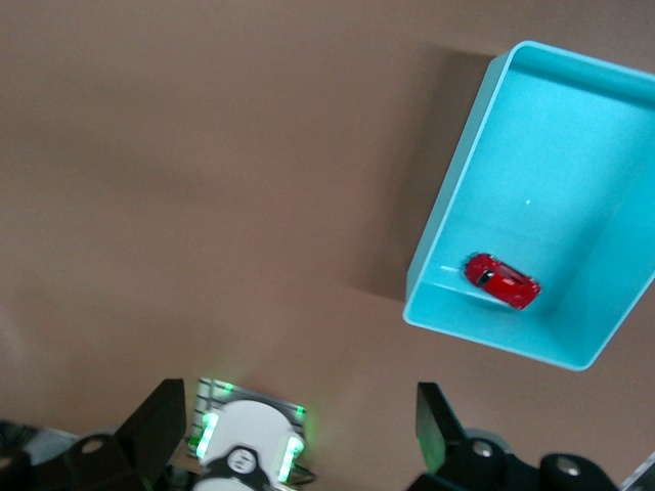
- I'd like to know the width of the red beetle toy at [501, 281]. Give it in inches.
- Roughly 1.7 in.
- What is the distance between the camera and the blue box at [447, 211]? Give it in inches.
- Roughly 15.3 in.
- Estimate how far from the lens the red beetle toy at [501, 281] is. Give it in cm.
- Roughly 49.4 cm.
